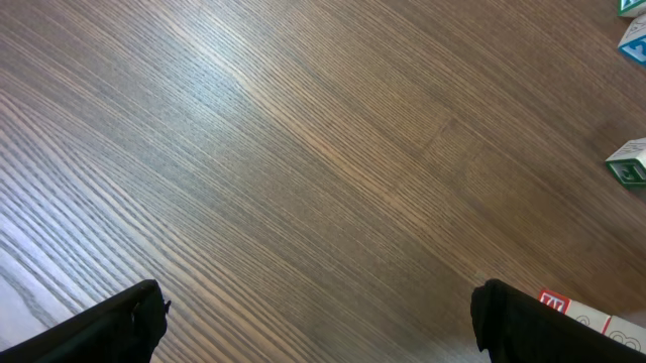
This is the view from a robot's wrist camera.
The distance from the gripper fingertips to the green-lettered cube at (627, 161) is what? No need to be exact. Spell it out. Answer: Thirty-one centimetres
